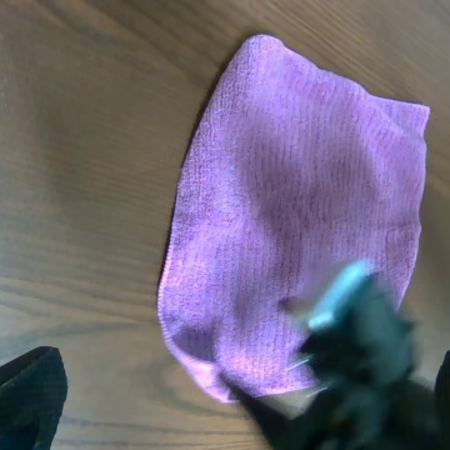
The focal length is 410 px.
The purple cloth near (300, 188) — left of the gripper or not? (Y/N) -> N
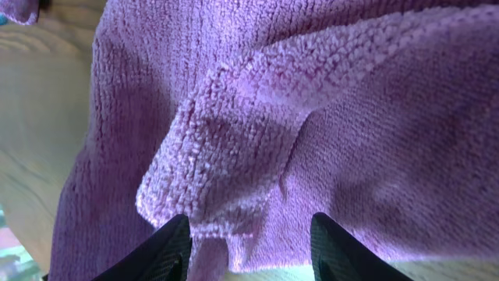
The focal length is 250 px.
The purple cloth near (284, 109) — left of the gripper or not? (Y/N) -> N
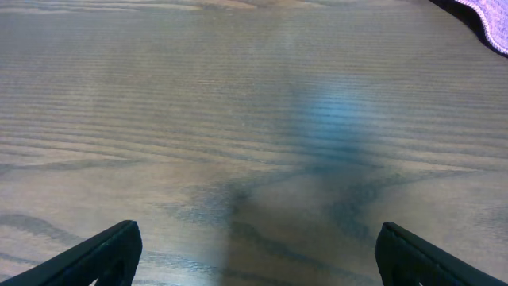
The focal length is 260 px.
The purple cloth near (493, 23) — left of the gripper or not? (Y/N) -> N
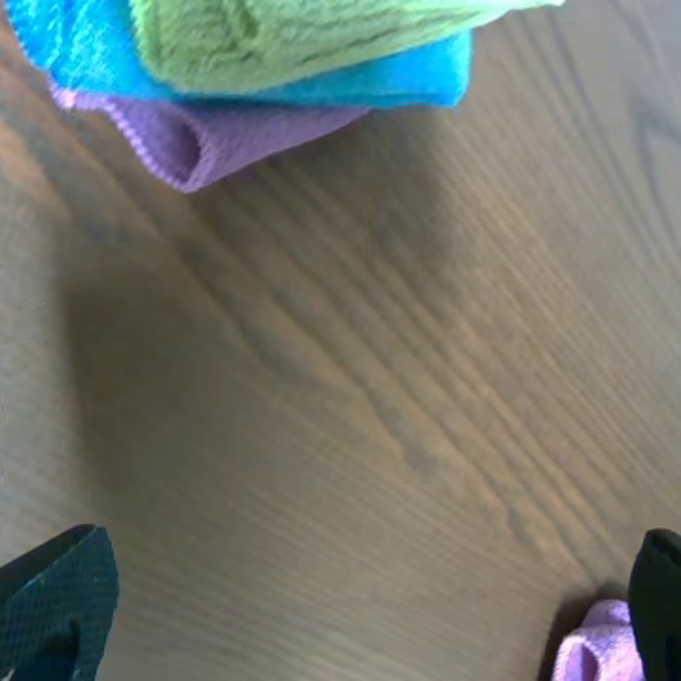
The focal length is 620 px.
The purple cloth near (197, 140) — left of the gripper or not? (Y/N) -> Y
